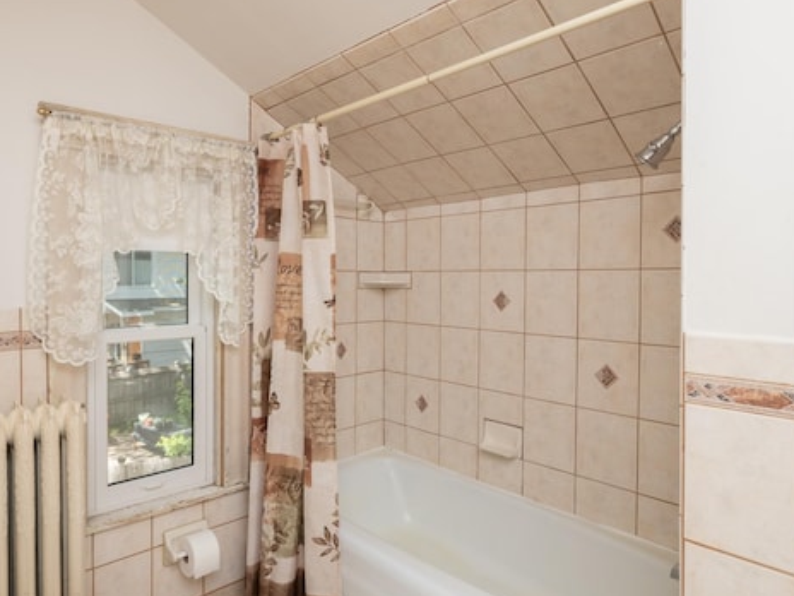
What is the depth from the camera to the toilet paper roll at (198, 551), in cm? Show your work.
Edges: (201, 529), (201, 578)
True size across the line of sight ≈ 18.6 cm
Apparent size = 578 - 529 = 49 px
Focal length ≈ 510 px
Distance = focal length * true size / apparent size = 510 * 18.6 / 49 = 193.6 cm
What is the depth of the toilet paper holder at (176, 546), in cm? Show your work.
Edges: (162, 544), (209, 528)
True size across the line of sight ≈ 19.2 cm
Apparent size = sqrt((209 - 162)^2 + (544 - 528)^2) = 50 px
Distance = focal length * true size / apparent size = 510 * 19.2 / 50 = 195.8 cm
